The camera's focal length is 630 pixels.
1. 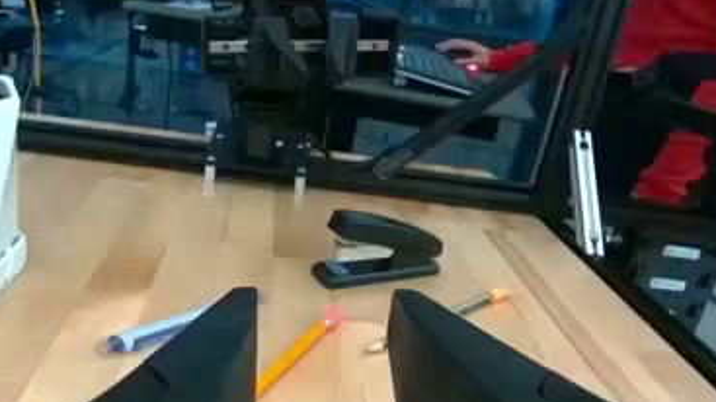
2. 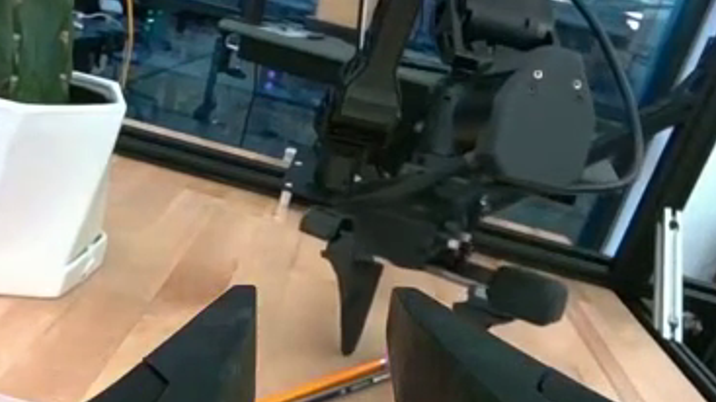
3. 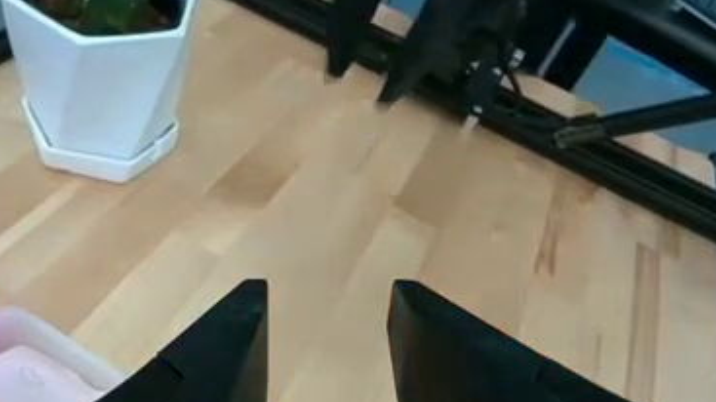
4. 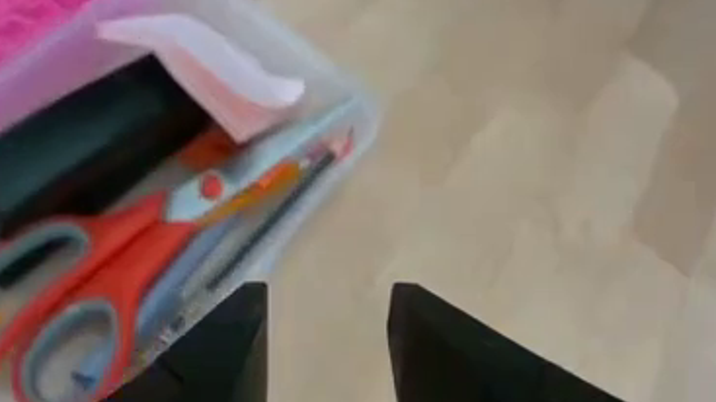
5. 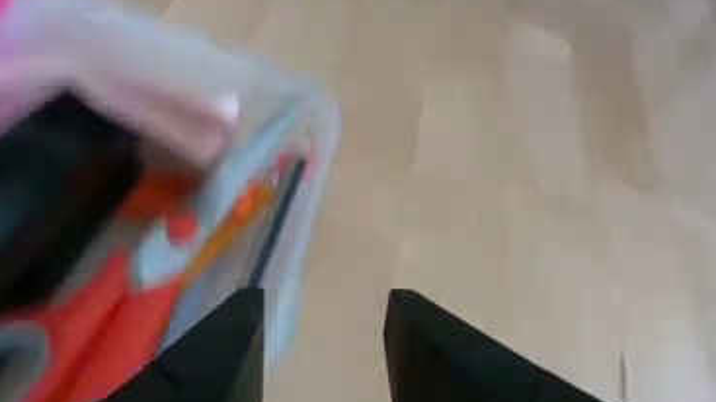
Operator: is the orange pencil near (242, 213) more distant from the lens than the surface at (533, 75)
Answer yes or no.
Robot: No.
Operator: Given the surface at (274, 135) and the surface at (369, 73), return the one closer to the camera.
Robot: The surface at (274, 135).
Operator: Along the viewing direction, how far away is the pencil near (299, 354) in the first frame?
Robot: Approximately 0.422 m.
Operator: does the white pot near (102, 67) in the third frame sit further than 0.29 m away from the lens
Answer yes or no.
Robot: Yes.
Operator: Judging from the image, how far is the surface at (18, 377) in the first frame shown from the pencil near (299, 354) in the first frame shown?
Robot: Approximately 0.176 m.
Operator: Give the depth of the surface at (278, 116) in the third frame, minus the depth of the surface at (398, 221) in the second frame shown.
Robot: 0.243 m.
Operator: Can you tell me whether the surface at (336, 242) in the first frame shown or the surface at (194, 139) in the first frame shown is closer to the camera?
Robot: The surface at (336, 242) in the first frame shown.
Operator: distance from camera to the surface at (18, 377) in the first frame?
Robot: Approximately 0.339 m.
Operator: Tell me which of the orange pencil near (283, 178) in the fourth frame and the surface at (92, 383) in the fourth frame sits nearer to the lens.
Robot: The surface at (92, 383) in the fourth frame.
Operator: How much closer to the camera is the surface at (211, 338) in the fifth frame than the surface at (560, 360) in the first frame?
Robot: 0.411 m.
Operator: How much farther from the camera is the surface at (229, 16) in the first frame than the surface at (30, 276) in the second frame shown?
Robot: 0.147 m.
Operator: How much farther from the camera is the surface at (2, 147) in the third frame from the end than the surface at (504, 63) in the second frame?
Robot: 0.089 m.
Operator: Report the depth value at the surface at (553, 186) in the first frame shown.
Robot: Approximately 0.806 m.
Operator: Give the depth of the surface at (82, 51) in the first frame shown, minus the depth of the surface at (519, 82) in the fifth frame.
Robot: 2.790 m.
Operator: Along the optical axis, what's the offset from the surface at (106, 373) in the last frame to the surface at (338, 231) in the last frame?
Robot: Approximately 0.105 m.
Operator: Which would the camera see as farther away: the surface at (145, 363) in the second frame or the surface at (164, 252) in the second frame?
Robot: The surface at (164, 252) in the second frame.
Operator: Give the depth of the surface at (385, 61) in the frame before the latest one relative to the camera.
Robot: Approximately 0.356 m.
